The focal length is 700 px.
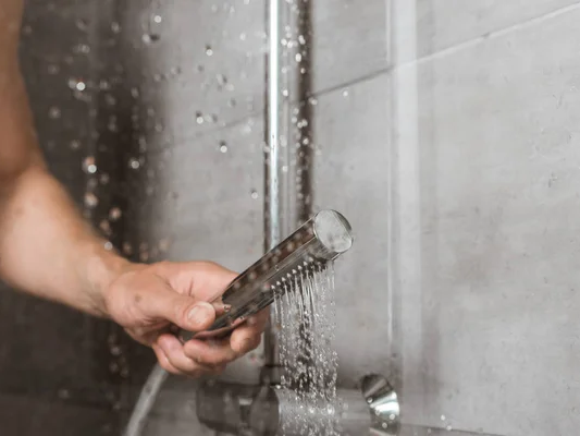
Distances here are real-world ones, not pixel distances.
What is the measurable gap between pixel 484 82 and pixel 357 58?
0.15 m

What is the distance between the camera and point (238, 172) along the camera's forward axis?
0.70 meters

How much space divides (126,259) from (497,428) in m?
0.35

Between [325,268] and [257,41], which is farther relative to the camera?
[257,41]

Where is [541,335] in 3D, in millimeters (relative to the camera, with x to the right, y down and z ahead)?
(203, 95, 569)

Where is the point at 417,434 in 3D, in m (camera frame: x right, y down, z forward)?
(0.12, 0.20, 0.66)

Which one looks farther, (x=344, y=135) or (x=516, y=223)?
(x=344, y=135)

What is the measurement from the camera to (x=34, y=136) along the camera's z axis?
60cm

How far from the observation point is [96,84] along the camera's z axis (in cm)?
63

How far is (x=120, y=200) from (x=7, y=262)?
11cm

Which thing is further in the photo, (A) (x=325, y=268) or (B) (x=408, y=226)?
(B) (x=408, y=226)

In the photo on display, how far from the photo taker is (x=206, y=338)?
606 mm

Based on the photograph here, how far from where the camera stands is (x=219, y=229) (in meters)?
0.68

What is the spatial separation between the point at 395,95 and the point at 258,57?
149 millimetres

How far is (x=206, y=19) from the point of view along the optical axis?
0.70 metres

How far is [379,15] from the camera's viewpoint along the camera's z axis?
716 mm

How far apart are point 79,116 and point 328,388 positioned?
0.34 m

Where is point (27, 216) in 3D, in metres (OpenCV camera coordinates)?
(-0.22, 0.00, 0.59)

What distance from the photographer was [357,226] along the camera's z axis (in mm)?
700

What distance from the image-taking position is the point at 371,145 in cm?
71

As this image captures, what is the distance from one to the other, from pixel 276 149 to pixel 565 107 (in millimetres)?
288
